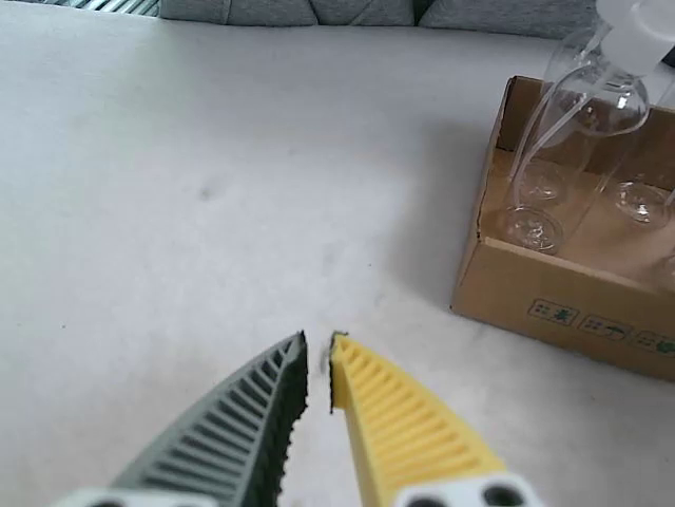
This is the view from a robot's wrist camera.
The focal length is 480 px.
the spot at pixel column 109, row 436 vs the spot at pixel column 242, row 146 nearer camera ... The spot at pixel column 109, row 436.
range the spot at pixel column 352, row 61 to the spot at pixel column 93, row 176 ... 27 cm.
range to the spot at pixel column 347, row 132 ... 40 cm.
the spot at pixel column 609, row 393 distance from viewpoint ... 26 cm.
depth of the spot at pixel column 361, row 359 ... 12 cm.
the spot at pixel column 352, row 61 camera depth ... 48 cm.
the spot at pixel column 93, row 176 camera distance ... 36 cm.
